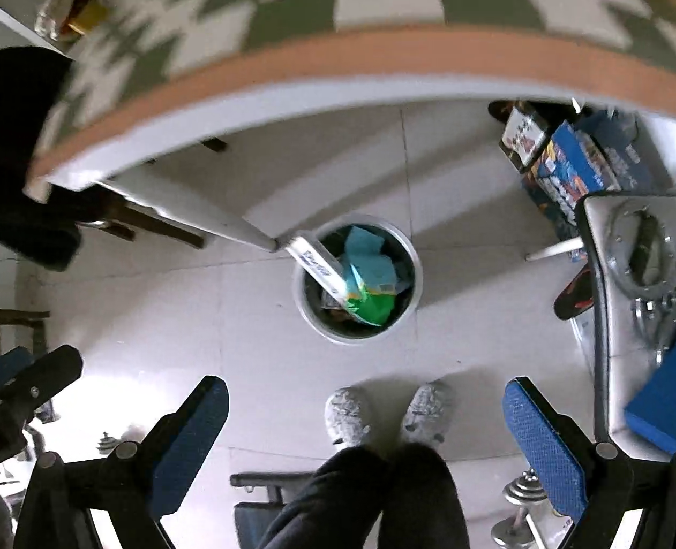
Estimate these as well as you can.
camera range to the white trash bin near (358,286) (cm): 59.4
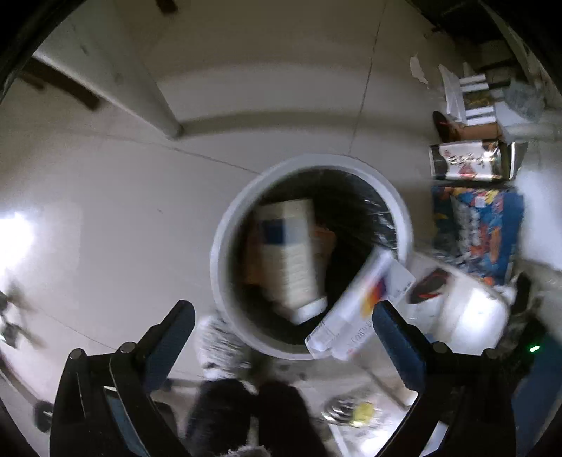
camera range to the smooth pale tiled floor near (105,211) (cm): 39.2
